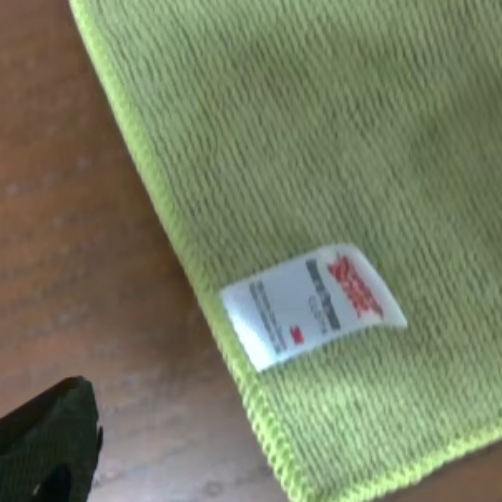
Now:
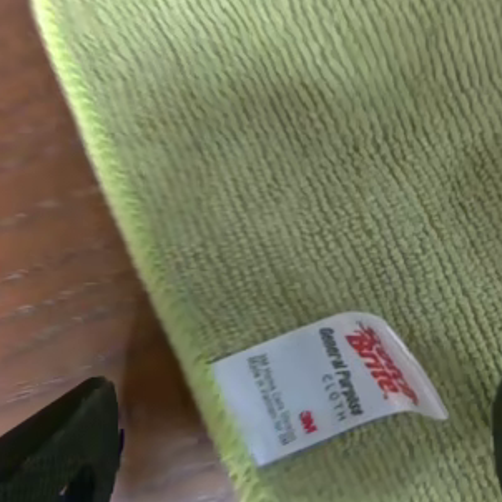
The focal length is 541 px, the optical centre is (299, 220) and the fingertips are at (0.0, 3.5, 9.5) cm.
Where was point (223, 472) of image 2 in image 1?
[229, 376]
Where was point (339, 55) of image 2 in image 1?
[320, 40]
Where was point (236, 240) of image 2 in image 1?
[238, 189]
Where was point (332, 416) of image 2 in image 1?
[316, 330]
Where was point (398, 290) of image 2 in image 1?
[367, 228]
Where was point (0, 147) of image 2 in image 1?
[43, 116]
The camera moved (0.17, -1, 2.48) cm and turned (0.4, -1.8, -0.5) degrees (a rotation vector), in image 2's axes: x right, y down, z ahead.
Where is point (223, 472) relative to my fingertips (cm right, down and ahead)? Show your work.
Same point in image 1: (229, 376)
Lens distortion: small
Corrected for the turn = (229, 376) rotated by (-0.4, 1.8, 0.5) degrees = (245, 379)
Shift in y = 379 − 472 = -93 px
Pixels from centre = 379 − 220 = 159 px
Depth = (focal length × move down − pixels from centre × move ahead) / shift = (541 × (-1) − 159 × 2.48) / (-93) = (-541 − 394.32) / (-93) = -935.32 / (-93) = 10.1 cm
Right of the camera = (x − centre x) × depth / focal length = (223 − 299) × 10.1 / 541 = -1.4 cm
Down from the camera = (y − centre y) × depth / focal length = (472 − 220) × 10.1 / 541 = 4.7 cm
From the fingertips = (right, down, depth) − fingertips = (-1.4, 4.7, 10.1) − (0.0, 3.5, 9.5) = (-1.4, 1.2, 0.6) cm
Between the fingers? maybe
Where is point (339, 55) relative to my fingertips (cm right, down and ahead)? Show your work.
Same point in image 1: (320, 40)
Lens distortion: small
Corrected for the turn = (320, 40) rotated by (-0.4, 1.8, 0.5) degrees = (339, 44)
Shift in y = 44 − 55 = -11 px
Pixels from centre = 44 − 220 = -176 px
Depth = (focal length × move down − pixels from centre × move ahead) / shift = (541 × (-1) − (-176) × 2.48) / (-11) = (-541 − (-436.48)) / (-11) = -104.52 / (-11) = 9.5 cm
Right of the camera = (x − centre x) × depth / focal length = (339 − 299) × 9.5 / 541 = 0.7 cm
Down from the camera = (y − centre y) × depth / focal length = (55 − 220) × 9.5 / 541 = -2.9 cm
From the fingertips = (right, down, depth) − fingertips = (0.7, -2.9, 9.5) − (0.0, 3.5, 9.5) = (0.7, -6.4, 0.0) cm
Between the fingers? no
